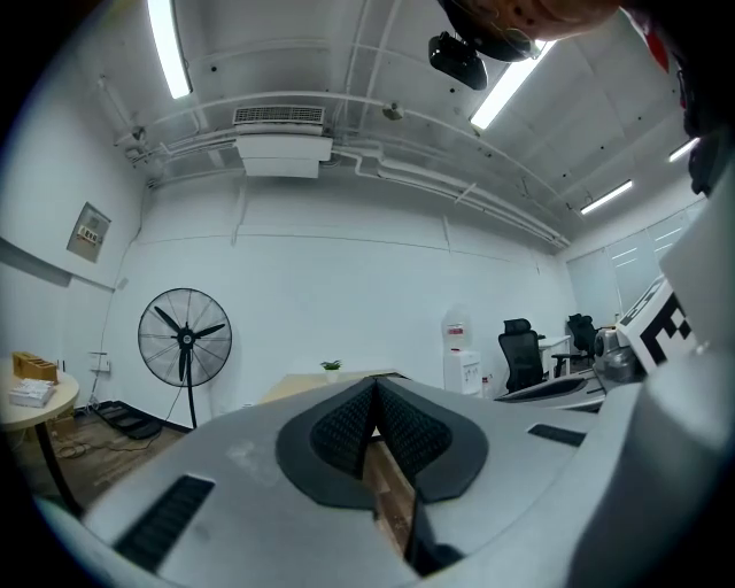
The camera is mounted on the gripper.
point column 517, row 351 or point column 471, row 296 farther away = Point column 471, row 296.
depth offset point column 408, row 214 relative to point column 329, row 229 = 0.3 m.
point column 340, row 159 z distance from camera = 1.8 m.
